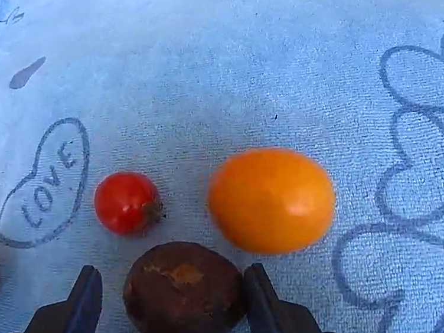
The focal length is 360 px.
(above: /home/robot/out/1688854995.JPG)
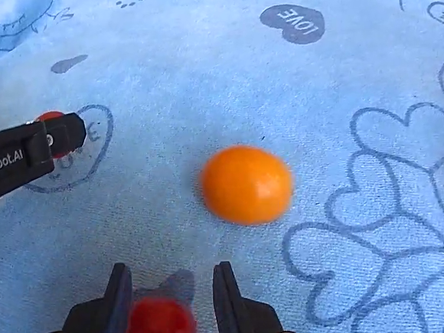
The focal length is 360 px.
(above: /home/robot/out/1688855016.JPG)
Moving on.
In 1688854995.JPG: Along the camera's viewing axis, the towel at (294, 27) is 18.1 cm out.
